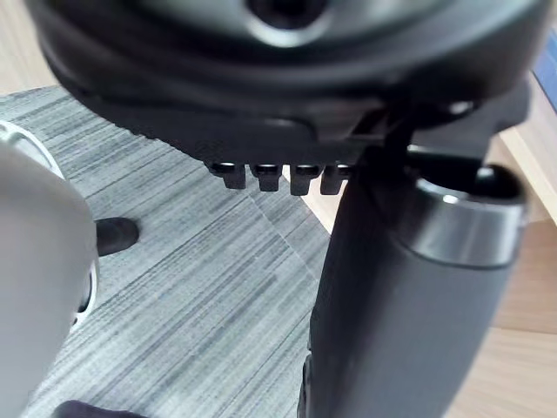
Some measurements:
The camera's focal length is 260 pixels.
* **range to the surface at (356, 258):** 57 mm.
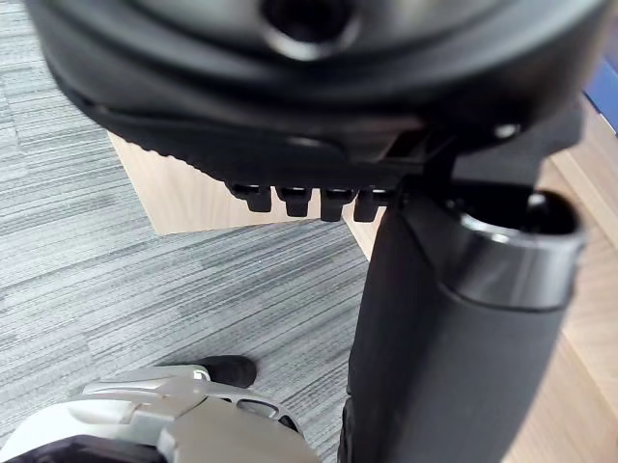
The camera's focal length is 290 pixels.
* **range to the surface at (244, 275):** 617 mm.
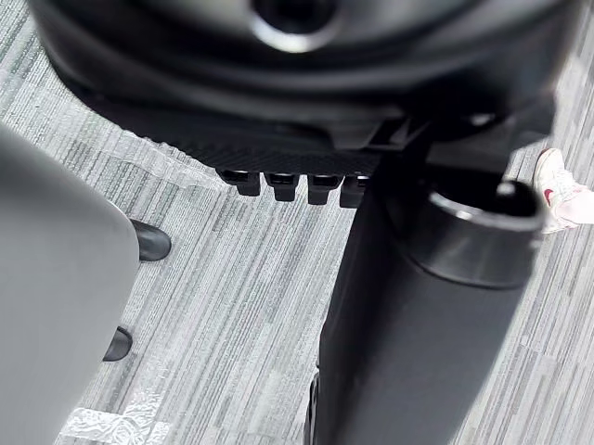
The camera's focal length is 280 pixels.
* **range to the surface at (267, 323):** 626 mm.
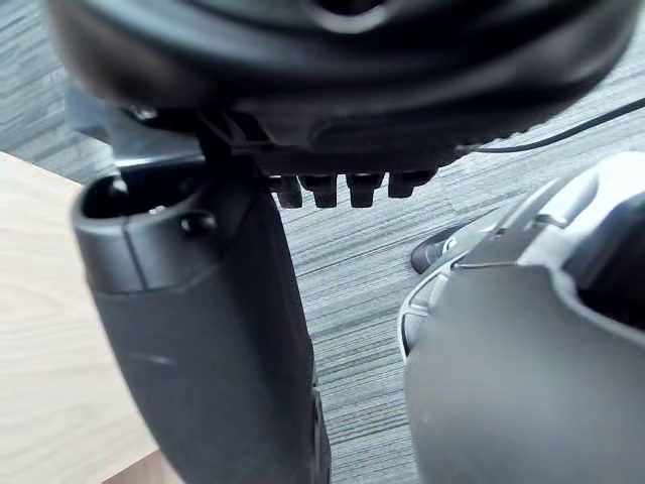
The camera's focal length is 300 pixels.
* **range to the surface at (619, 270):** 77 mm.
